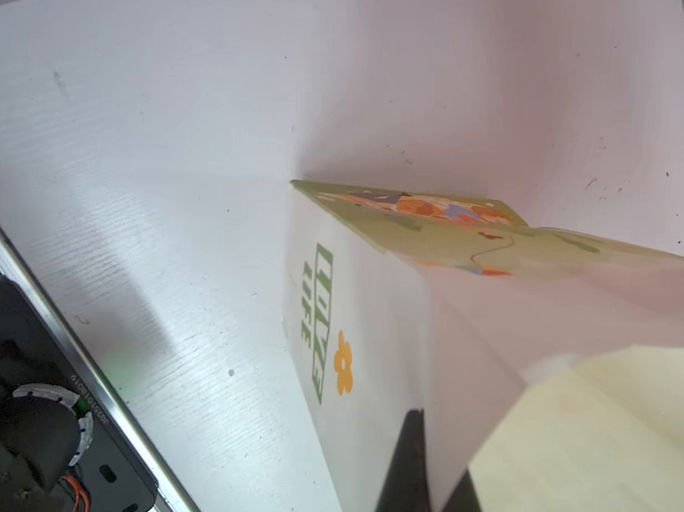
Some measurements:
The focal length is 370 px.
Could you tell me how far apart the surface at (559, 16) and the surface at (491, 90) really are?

0.114 meters

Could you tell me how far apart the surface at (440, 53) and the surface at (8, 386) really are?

0.399 meters

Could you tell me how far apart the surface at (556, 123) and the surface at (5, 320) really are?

0.495 meters

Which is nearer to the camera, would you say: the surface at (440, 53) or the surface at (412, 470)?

the surface at (412, 470)

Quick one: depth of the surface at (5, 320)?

0.312 meters

